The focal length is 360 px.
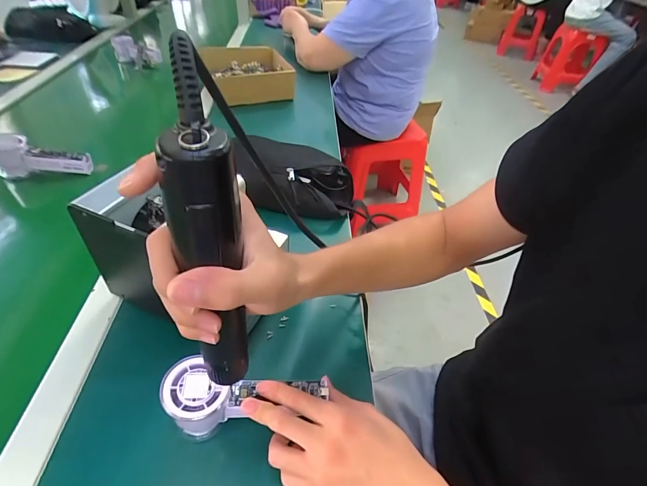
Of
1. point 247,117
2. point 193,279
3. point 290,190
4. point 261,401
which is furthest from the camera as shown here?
point 247,117

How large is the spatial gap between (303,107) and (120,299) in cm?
75.3

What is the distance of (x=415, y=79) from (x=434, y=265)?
103.5cm

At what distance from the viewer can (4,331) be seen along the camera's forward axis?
2.017ft

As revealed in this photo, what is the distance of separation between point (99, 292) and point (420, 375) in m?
0.471

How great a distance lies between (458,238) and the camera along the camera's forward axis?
0.383m

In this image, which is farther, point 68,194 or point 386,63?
point 386,63

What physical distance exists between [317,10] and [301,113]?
4.120 ft

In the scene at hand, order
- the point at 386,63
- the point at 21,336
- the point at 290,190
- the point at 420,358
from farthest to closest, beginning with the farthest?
the point at 420,358, the point at 386,63, the point at 21,336, the point at 290,190

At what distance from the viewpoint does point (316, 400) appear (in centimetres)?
30.3

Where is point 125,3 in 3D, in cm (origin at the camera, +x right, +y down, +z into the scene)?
(-87.4, -105.6, 157.8)

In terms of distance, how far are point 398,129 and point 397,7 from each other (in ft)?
1.337

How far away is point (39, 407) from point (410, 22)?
1.229 m

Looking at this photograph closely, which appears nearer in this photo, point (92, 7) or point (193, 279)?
point (193, 279)

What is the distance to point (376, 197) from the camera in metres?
2.067

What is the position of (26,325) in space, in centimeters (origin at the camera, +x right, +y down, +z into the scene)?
(-53.7, 14.9, 64.4)

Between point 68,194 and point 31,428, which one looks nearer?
point 31,428

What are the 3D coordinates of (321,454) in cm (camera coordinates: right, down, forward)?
(-0.1, 16.5, 27.8)

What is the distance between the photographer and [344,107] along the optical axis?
1.322 m

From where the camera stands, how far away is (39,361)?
0.669 metres

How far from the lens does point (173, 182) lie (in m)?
0.165

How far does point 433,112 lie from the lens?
1.883 m

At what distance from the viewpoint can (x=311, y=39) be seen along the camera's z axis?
3.492 feet
